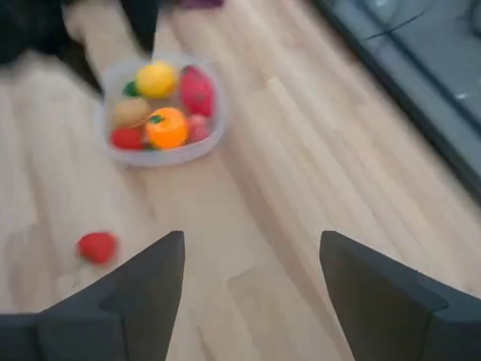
Q1. Tell me how much farther the gripper must advance to line up with the orange toy fruit at [166, 127].
A1. 320 mm.

Q2. Could you estimate how far the red toy fruit at [195, 89] is from the fingertips of the gripper?
A2. 371 mm.

Q3. In which lateral direction, left or right, does the orange toy fruit at [166, 127] sit relative to the gripper?
A3. Left.

